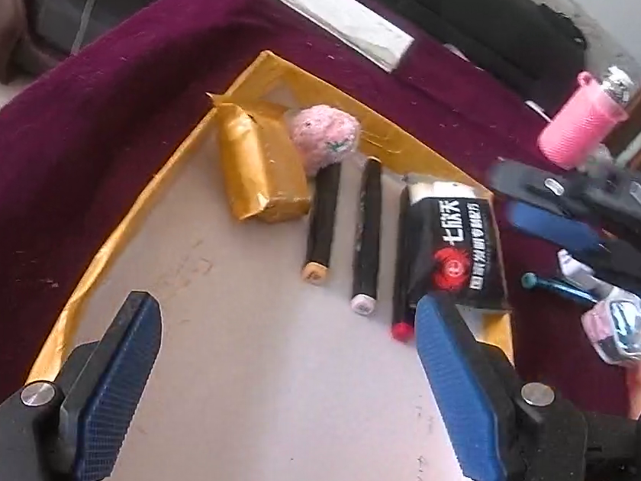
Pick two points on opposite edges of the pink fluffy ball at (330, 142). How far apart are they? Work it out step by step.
Actual span ≈ 4.4 cm
Endpoints: (314, 105), (339, 163)
Apparent span = sqrt((339 - 314)^2 + (163 - 105)^2) = 63 px
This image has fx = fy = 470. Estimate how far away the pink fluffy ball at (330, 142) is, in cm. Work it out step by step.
Distance = focal length * actual span / apparent span = 470 * 4.4 / 63 = 32.8 cm
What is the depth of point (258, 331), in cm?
22.3
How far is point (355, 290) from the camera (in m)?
0.266
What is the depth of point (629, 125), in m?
1.485
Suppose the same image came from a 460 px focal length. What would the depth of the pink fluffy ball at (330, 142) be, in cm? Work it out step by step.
Distance = focal length * actual span / apparent span = 460 * 4.4 / 63 = 32.1 cm
